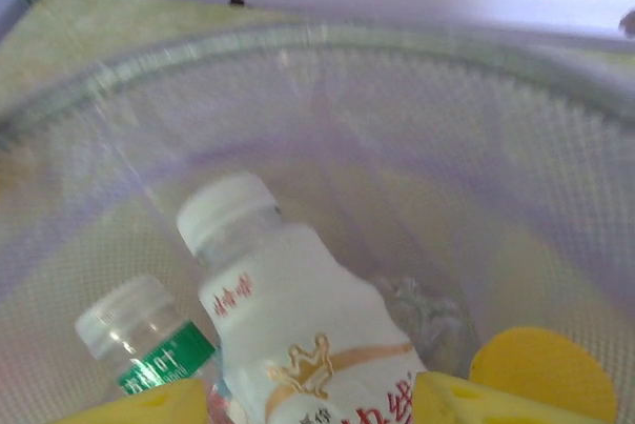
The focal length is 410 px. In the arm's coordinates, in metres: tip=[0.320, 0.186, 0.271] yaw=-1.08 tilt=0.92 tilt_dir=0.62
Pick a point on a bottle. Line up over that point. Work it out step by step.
Bottle: at (321, 367)
Going straight down, the gripper lands at: (329, 406)
Gap right in the picture ~ -0.002 m
Gap up in the picture ~ 0.011 m
Picture right, in the arm's axes = (cos(yaw), sin(yaw)) = (cos(-1.08), sin(-1.08)) = (0.471, -0.882)
Picture up, in the arm's axes = (-sin(yaw), cos(yaw)) = (0.882, 0.471)
Move = gap right * picture right + gap up * picture up = -0.002 * (0.471, -0.882) + 0.011 * (0.882, 0.471) = (0.009, 0.007) m
New position = tip + move = (0.320, 0.186) + (0.009, 0.007) = (0.329, 0.193) m
Distance to move = sqrt(0.009**2 + 0.007**2) = 0.011 m
Lined up before the move (within 0.02 m)? 0.011 < 0.02, so yes
